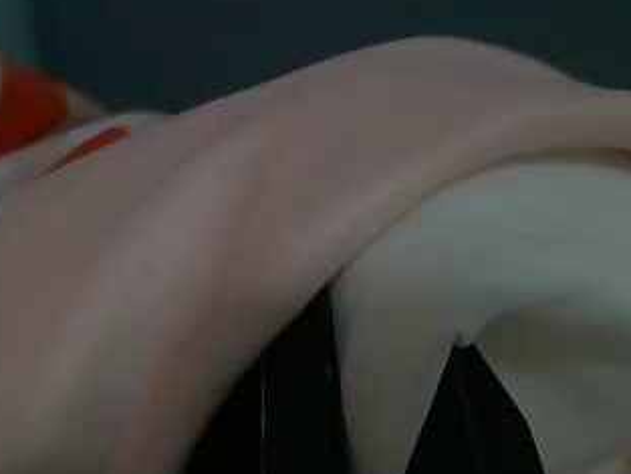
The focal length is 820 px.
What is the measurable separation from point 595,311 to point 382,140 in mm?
32

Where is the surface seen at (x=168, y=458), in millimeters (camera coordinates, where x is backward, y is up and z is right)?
(-76, -20, -13)

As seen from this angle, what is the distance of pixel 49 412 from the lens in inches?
3.20

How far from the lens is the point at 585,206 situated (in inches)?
3.89

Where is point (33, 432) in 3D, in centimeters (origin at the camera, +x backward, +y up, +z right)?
(-8.2, -1.9, -2.8)

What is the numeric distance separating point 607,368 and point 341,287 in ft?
0.142

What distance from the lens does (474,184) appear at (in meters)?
0.090

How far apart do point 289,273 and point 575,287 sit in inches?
1.36

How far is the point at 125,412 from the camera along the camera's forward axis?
7.8 centimetres

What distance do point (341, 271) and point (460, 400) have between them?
16 millimetres

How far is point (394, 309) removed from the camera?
0.262ft

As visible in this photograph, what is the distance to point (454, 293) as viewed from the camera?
0.083 metres

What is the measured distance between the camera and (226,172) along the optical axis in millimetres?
94

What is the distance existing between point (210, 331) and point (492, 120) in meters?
0.040

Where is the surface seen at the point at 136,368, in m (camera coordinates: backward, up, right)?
(-0.079, -0.013, -0.017)

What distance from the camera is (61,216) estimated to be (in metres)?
0.109

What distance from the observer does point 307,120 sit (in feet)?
0.331
